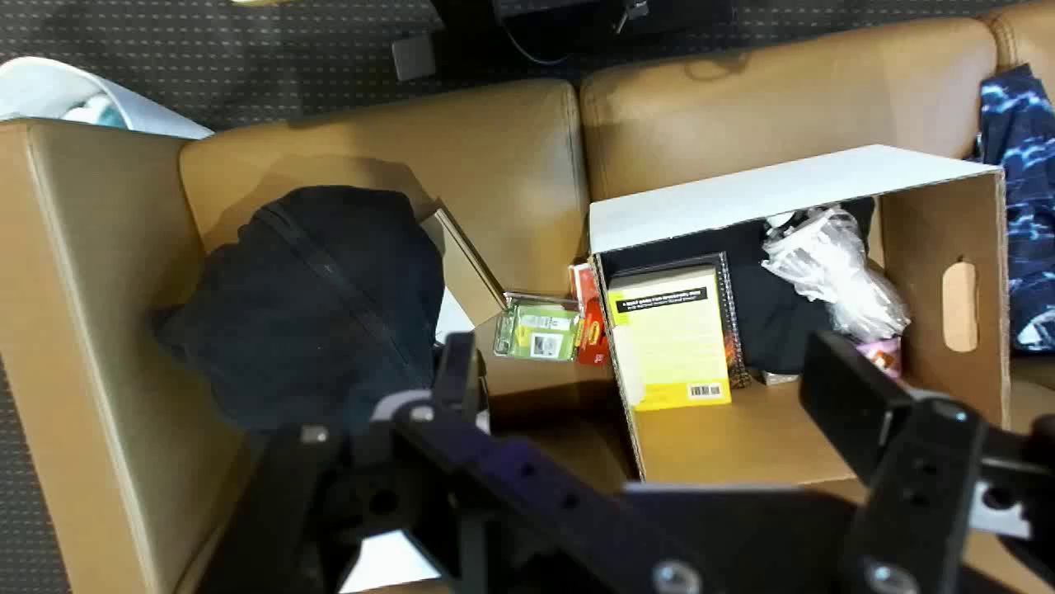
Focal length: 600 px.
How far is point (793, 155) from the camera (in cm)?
82.8
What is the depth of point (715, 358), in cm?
83.3
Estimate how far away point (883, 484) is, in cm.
8.9
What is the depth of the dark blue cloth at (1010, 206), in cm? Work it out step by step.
Actual size ≈ 39.2 cm
Opposite edges: (1010, 68), (1010, 343)
Size in pixels = 343 − 68 = 275 px
Depth = focal length × actual size ÷ size in pixels = 600 × 39.2 ÷ 275 = 85.5 cm
